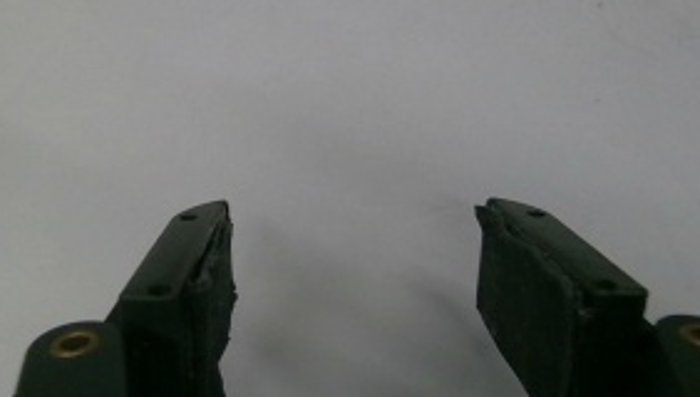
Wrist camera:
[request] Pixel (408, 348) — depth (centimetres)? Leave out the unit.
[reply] 11.4
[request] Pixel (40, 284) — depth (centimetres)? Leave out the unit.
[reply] 11.8
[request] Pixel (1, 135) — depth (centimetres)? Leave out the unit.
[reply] 13.7
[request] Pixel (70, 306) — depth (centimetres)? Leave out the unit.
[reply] 11.6
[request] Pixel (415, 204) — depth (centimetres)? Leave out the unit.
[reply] 13.0
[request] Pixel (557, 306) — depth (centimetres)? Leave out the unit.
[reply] 7.2
